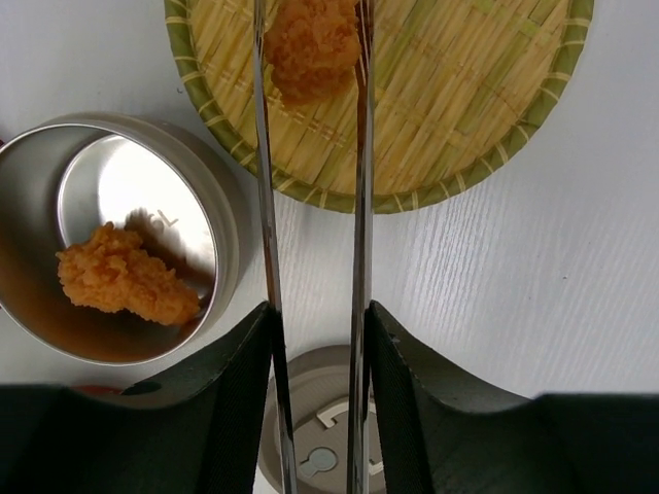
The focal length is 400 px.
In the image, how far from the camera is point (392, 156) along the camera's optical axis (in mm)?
191

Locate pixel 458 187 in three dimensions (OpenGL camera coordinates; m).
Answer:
(0.060, 0.029, -0.186)

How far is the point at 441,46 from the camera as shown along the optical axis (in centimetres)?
18.0

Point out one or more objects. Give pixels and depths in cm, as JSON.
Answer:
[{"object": "beige lid", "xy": [314, 412], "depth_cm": 23.7}, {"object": "open steel container", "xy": [229, 221], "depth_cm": 17.5}, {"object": "orange chunk", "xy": [309, 46], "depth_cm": 15.2}, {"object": "round woven plate", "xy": [463, 103], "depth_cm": 18.4}]

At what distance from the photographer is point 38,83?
20.3 cm

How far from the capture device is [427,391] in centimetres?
6.7

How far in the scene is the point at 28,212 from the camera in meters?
0.193

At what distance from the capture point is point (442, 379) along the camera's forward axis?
0.253 feet

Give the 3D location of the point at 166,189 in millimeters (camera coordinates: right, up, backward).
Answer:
(-87, 32, -213)

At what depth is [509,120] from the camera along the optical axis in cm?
18.1

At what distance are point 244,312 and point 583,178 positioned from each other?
195 millimetres

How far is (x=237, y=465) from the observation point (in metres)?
0.071

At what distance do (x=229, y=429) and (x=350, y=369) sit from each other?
171 millimetres

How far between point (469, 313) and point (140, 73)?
0.214 meters

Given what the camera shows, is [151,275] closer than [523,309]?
Yes

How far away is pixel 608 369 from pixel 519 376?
51 millimetres

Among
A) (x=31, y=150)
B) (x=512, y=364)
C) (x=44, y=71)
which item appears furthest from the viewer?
(x=512, y=364)

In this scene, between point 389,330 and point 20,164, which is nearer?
point 389,330
